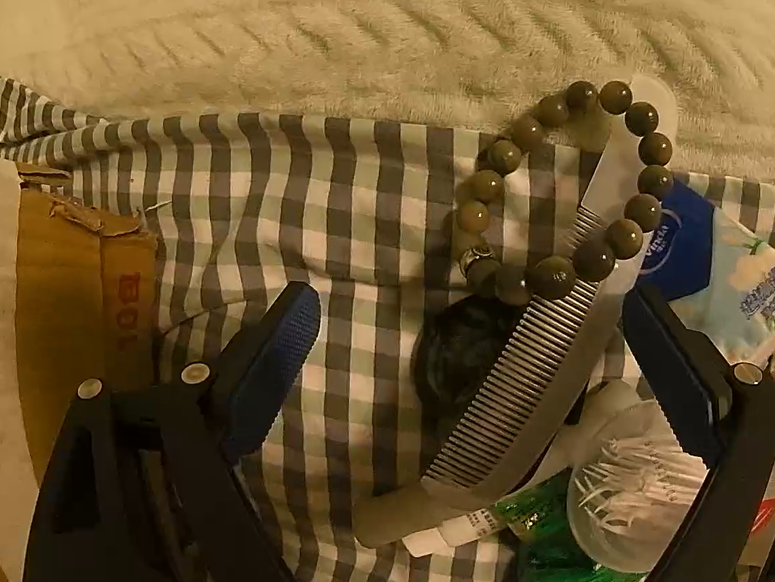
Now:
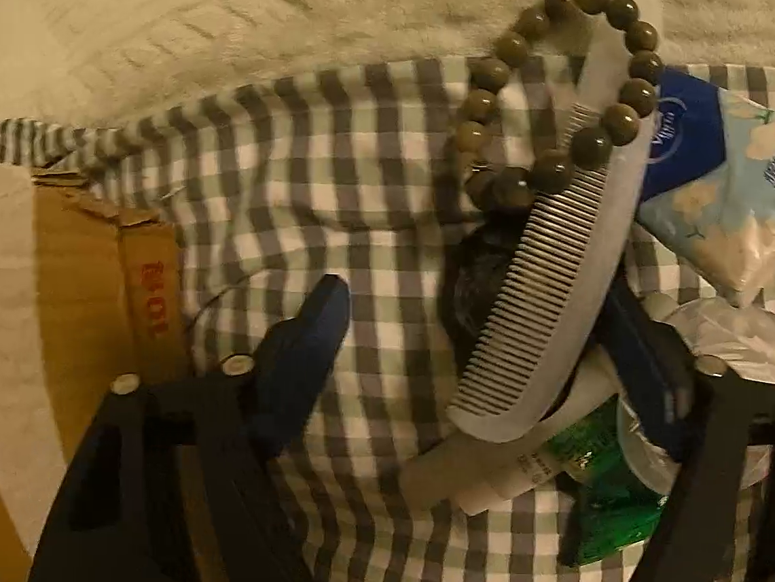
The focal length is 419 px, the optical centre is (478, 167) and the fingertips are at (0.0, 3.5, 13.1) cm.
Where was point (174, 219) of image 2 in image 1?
[156, 231]
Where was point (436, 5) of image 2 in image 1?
[459, 73]
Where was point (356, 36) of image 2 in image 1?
[372, 88]
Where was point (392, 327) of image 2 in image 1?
[365, 380]
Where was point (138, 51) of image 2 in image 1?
[143, 46]
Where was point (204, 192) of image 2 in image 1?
[192, 211]
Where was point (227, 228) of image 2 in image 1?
[211, 252]
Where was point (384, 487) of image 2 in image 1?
[335, 520]
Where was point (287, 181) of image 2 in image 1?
[279, 221]
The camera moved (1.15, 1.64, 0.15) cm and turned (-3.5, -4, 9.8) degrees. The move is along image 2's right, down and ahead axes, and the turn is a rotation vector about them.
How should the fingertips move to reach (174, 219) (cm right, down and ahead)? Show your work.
In image 1: (156, 231)
Lens distortion: too large to triangulate
Depth ≈ 14.0 cm
Right of the camera ≈ -12.7 cm
Down from the camera ≈ 2.2 cm
Offset = (right, down, depth) − fingertips = (-12.7, 2.2, 14.0) − (0.0, 3.5, 13.1) = (-12.7, -1.3, 0.9) cm
Between the fingers? no
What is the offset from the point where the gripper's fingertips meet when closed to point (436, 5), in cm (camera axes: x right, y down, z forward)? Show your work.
In image 1: (459, 73)
Lens distortion: too large to triangulate
Depth ≈ 13.6 cm
Right of the camera ≈ -1.5 cm
Down from the camera ≈ -5.6 cm
Offset = (right, down, depth) − fingertips = (-1.5, -5.6, 13.6) − (0.0, 3.5, 13.1) = (-1.5, -9.1, 0.5) cm
Between the fingers? no
